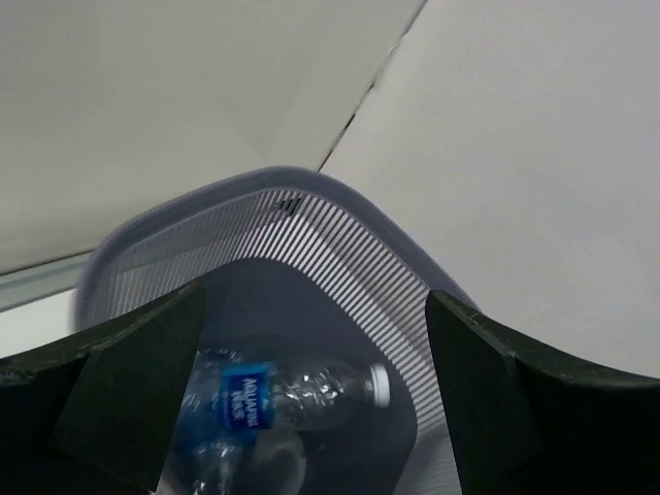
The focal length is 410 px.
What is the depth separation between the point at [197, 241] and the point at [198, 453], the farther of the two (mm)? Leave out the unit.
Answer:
48
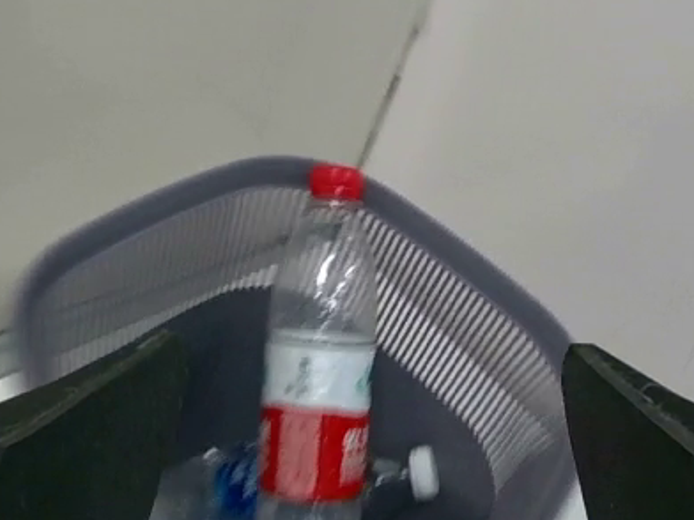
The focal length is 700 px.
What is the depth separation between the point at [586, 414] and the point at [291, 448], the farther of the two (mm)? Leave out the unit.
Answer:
270
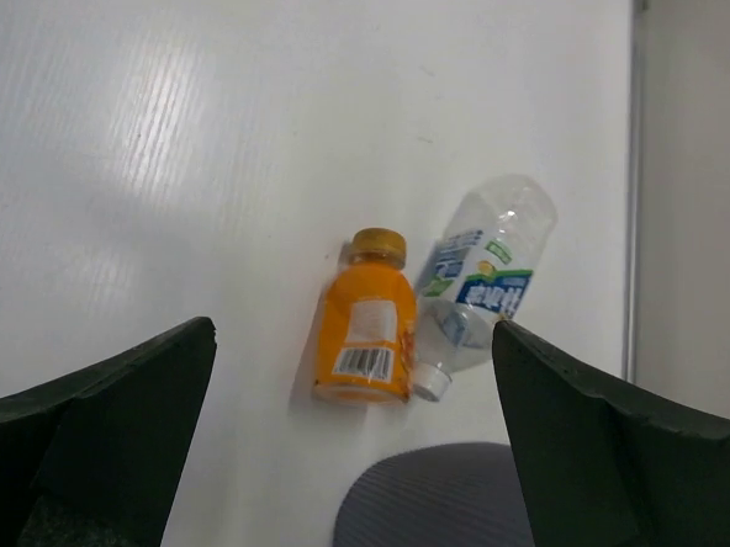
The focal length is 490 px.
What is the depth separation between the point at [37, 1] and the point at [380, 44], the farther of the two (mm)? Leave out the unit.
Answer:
130
